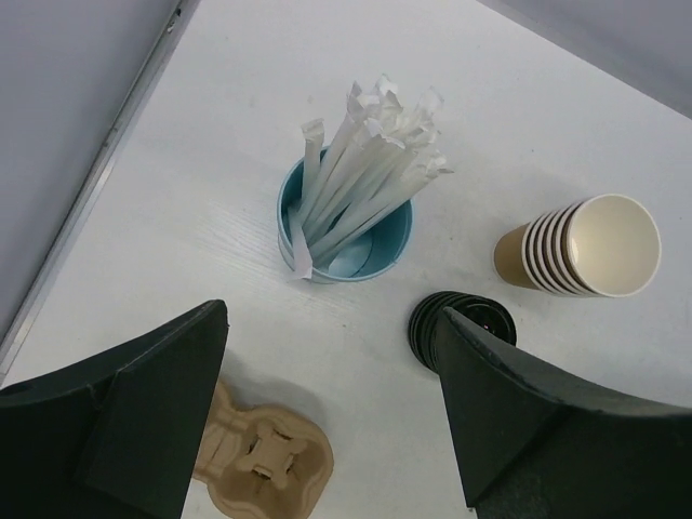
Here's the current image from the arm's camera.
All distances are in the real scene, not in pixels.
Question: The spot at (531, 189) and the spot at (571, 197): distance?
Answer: 5.5 centimetres

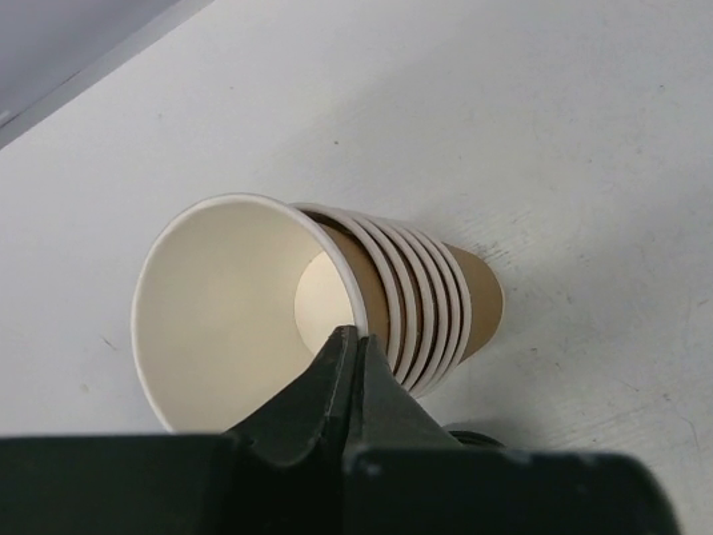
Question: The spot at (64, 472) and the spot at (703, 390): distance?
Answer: 35.0 centimetres

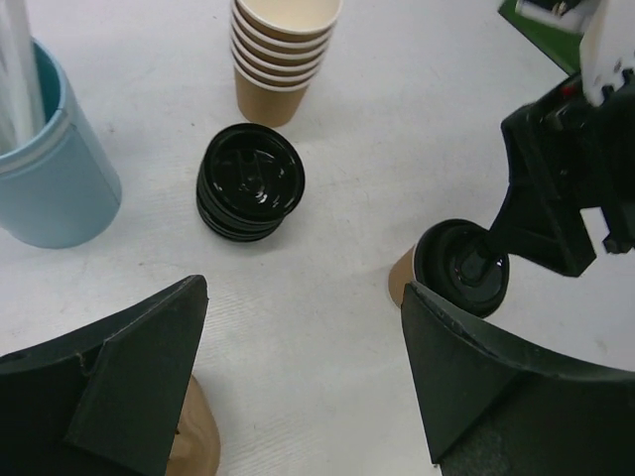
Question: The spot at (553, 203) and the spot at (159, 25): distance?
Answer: 44.8 centimetres

